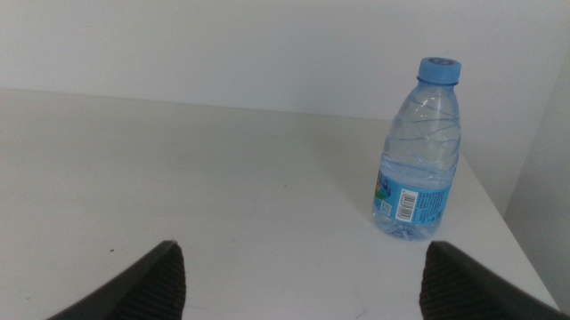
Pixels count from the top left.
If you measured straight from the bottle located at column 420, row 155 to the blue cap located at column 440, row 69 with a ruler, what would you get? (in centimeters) around 7.4 centimeters
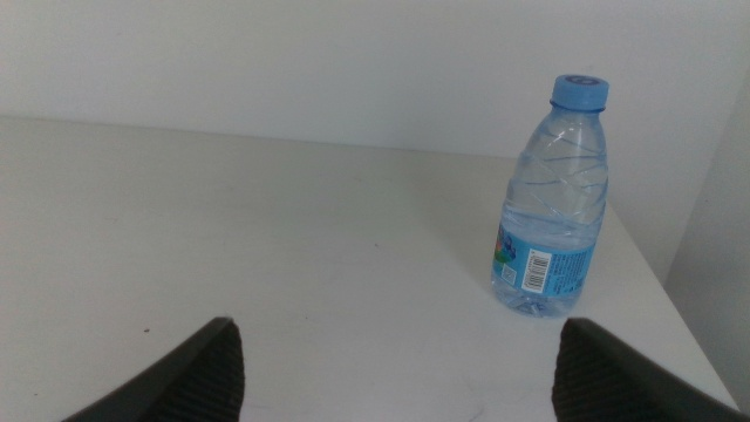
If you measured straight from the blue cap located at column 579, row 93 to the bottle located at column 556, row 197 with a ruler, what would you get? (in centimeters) around 6.8 centimeters
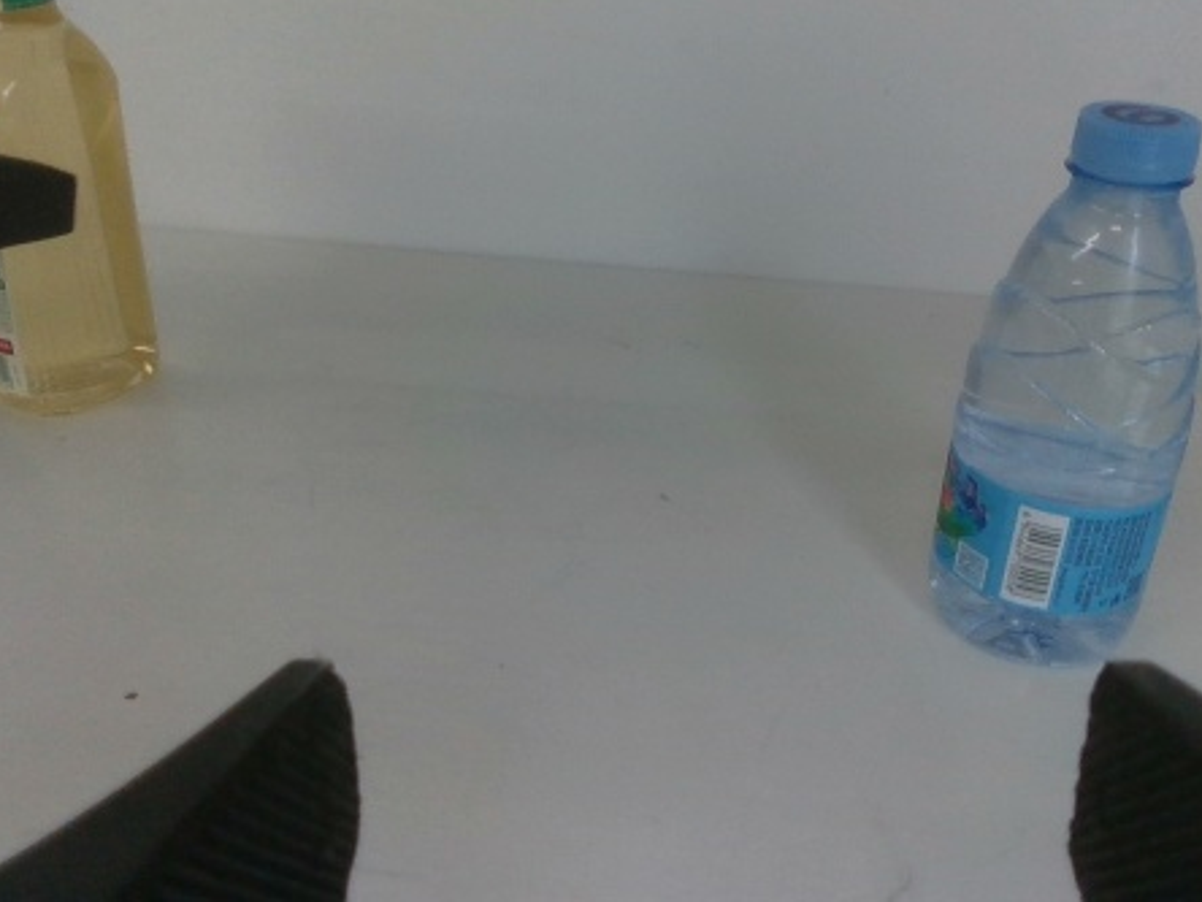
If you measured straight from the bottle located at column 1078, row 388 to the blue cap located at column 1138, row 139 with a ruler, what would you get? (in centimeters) around 7.0 centimeters
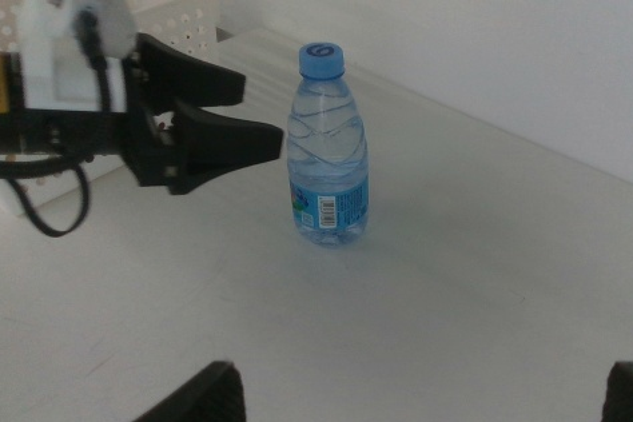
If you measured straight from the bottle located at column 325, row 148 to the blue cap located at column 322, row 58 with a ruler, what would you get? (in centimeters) around 6.9 centimeters
